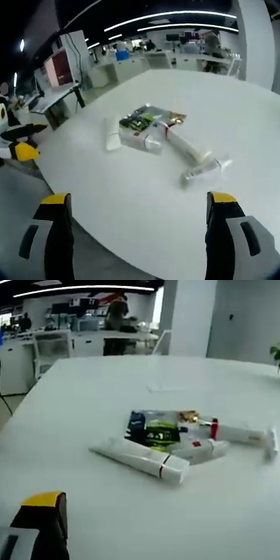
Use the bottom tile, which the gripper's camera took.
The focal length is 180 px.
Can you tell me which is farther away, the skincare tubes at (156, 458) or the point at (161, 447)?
the point at (161, 447)
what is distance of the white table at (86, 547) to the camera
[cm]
18.2 centimetres
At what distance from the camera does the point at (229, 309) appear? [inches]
110.2 inches
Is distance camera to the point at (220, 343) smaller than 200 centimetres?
no
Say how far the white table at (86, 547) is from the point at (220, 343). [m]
3.921 metres
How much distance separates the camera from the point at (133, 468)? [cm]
30.9 centimetres
